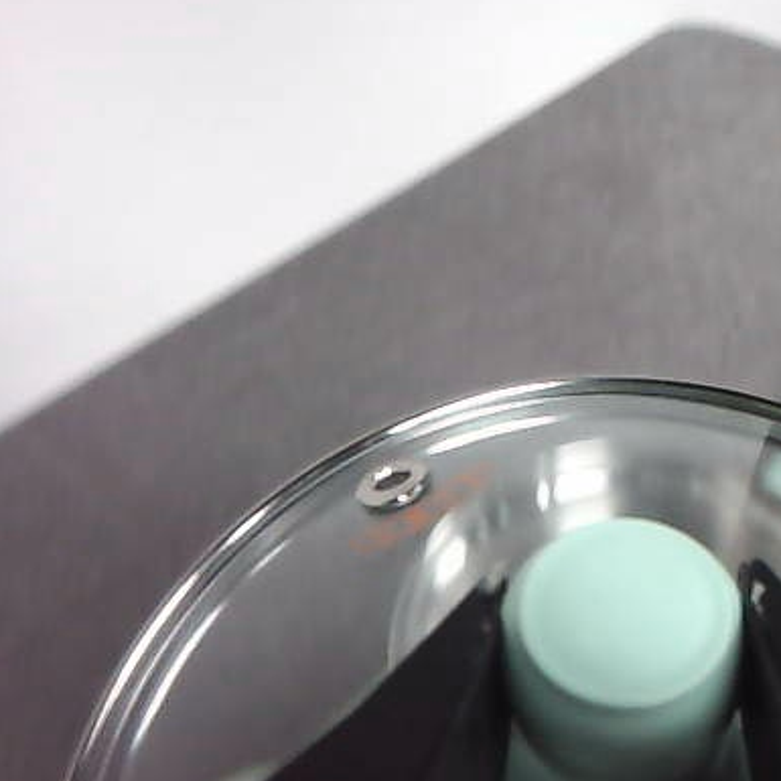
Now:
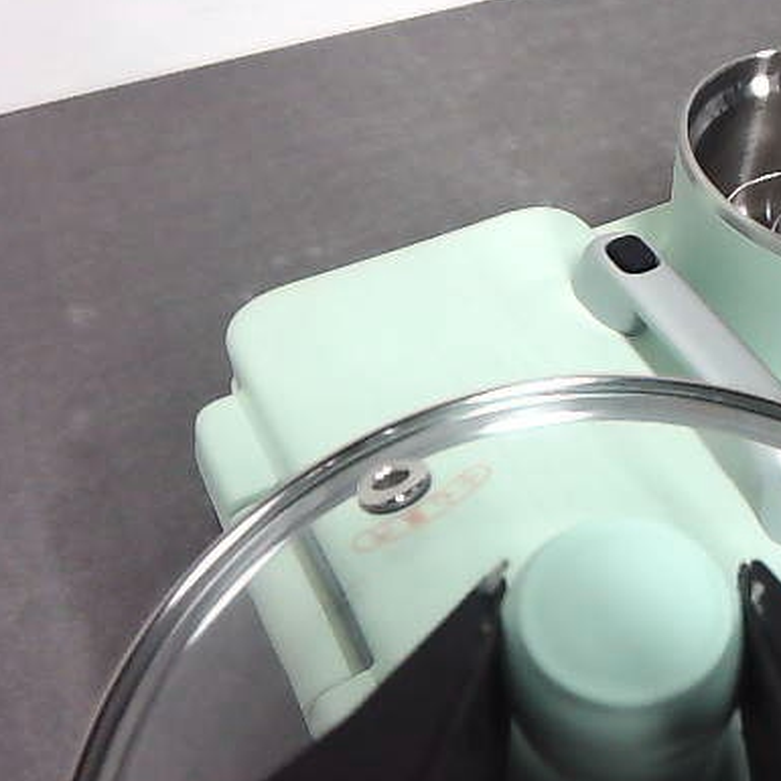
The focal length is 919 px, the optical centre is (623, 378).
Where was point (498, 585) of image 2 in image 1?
on the gripper
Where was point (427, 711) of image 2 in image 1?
on the gripper
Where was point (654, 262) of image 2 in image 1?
out of view
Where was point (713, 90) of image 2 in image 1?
hidden
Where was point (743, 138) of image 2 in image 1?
hidden
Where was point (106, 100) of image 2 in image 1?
out of view
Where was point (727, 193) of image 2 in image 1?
hidden
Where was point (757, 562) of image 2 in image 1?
on the gripper
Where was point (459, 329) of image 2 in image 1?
out of view
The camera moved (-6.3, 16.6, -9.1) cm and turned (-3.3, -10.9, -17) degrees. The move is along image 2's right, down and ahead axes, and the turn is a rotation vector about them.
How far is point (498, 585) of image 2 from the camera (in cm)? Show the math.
Match in image 1: it moves with the camera, so can't triangulate
Depth by eye ≈ 11.5 cm
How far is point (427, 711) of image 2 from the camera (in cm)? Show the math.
Match in image 1: it moves with the camera, so can't triangulate
Depth by eye ≈ 8.6 cm
